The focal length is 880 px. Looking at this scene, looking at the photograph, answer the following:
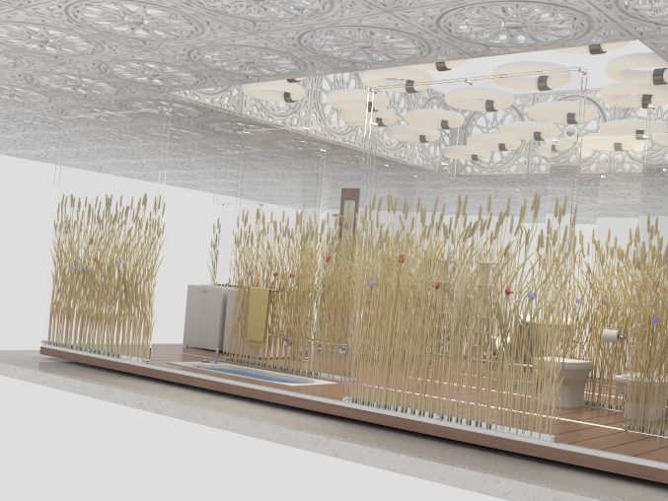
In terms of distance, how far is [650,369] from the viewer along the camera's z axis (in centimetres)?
699

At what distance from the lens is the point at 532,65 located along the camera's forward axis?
8018 mm

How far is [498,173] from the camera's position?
6.52m

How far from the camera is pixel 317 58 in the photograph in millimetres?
7209

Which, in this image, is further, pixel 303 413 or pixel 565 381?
pixel 565 381

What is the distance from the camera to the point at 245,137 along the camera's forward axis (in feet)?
32.2

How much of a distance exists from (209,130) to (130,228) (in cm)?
262

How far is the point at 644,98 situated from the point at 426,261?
360 centimetres

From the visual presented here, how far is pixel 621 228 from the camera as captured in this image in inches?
334

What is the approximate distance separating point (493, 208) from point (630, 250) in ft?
8.22

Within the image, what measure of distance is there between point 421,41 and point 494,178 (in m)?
1.13

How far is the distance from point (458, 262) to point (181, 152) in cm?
774

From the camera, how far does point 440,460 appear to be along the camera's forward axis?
5.97 meters

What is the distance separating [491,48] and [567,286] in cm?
184

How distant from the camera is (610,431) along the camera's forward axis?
6.94m

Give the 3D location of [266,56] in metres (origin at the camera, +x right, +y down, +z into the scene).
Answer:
(-0.56, -1.61, 7.31)

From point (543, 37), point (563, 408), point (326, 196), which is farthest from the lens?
point (326, 196)

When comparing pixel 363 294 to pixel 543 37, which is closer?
pixel 543 37

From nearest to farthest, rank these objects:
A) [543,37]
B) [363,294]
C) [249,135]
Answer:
[543,37]
[363,294]
[249,135]

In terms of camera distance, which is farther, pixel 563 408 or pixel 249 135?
pixel 249 135

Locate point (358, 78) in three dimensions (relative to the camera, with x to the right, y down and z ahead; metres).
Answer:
(0.32, -2.31, 11.84)

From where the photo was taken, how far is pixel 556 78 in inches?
249

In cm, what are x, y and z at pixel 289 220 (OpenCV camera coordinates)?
(-48, -32, 933)
